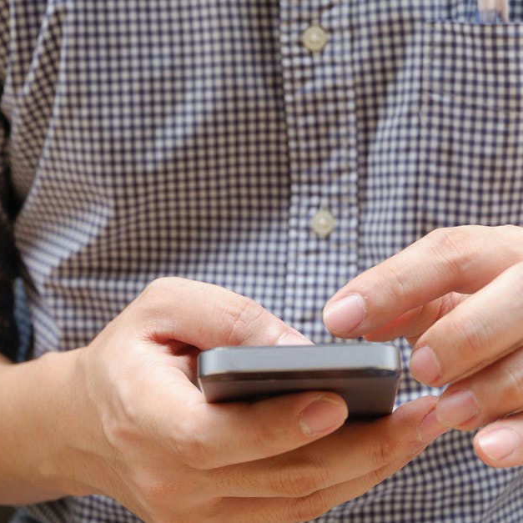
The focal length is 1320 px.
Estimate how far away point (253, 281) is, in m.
0.565
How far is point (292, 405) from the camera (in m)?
0.411
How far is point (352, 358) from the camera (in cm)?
38.6
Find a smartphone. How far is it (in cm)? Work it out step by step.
Position in the image: (304, 373)
Edges: (198, 371), (399, 377)
Size in the image = sqrt((399 - 198)**2 + (377 - 371)**2) = 201 px
Physical size ~ 5.9 cm
Depth = focal length * physical size / size in the image = 1320 * 5.9 / 201 = 38.7 cm
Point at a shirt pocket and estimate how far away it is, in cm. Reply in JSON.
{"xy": [522, 123], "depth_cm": 54.5}
